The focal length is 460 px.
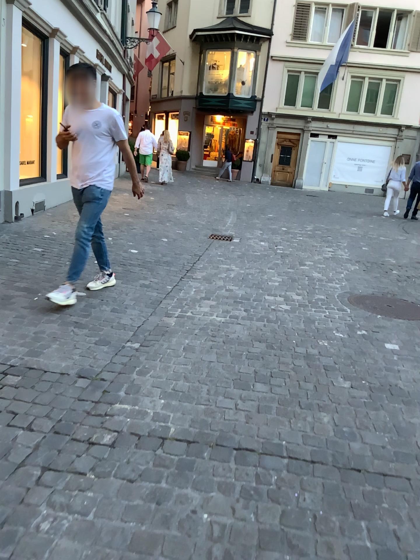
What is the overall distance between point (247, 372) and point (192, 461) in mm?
916

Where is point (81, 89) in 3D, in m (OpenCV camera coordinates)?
(-0.90, -1.30, 3.27)

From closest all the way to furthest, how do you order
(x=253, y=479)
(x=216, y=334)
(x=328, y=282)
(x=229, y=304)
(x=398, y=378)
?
(x=253, y=479) → (x=398, y=378) → (x=216, y=334) → (x=229, y=304) → (x=328, y=282)

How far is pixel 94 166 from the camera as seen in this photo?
3.45 metres

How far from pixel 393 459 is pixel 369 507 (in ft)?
1.20

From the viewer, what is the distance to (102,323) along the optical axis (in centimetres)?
326

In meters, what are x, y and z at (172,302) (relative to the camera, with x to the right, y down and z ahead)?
(-0.30, 0.23, 3.88)

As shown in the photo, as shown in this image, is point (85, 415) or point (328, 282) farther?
point (328, 282)

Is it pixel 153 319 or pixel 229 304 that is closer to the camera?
pixel 153 319

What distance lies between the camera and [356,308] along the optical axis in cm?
409

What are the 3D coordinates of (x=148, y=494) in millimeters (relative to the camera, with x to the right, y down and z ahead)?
(-221, 805, 1695)

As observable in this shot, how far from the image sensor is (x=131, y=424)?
212 centimetres

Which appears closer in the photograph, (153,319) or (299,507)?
(299,507)

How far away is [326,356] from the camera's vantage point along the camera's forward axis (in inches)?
119

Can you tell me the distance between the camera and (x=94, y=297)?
375 centimetres

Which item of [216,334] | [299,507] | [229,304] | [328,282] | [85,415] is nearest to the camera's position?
[299,507]

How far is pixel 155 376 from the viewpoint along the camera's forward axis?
260cm

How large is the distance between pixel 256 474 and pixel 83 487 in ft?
2.17

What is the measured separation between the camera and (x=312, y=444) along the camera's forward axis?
207cm

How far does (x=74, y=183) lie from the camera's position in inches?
138

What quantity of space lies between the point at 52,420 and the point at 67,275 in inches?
65.6

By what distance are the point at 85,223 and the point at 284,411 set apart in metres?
2.05

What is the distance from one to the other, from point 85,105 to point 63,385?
2052mm
